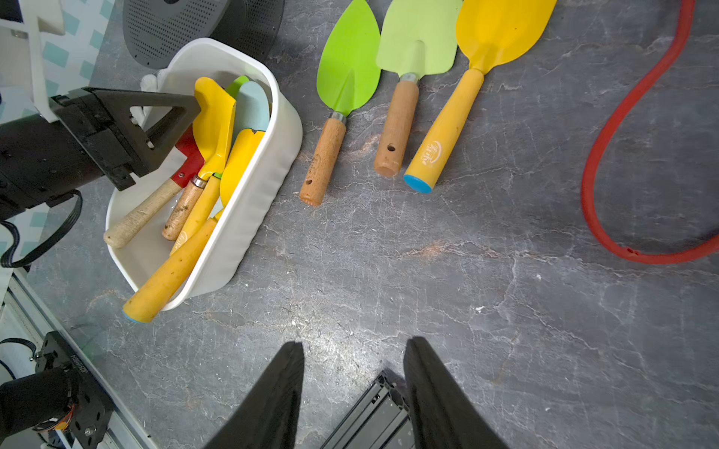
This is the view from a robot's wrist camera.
<question>how much further does the gripper need to advance to be level with the top yellow shovel at (500, 28)
Report lengths in inches.</question>
<answer>8 in</answer>
<question>What is the projected distance from the fingertips to the white storage box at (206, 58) along the approach direction? Report lengths in inches.</question>
<answer>10 in</answer>
<question>sideways offset the white storage box vs gripper
Report lengths in inches.</question>
<answer>6 in left</answer>
<question>Horizontal and vertical move so the jaws point at the top yellow shovel at (500, 28)? Report lengths in inches.</question>
<answer>5 in right, 5 in up</answer>
<question>How much up-down offset separates the white storage box from the TCP's approach line in the tool frame? Report lengths in inches.</question>
<answer>4 in up</answer>
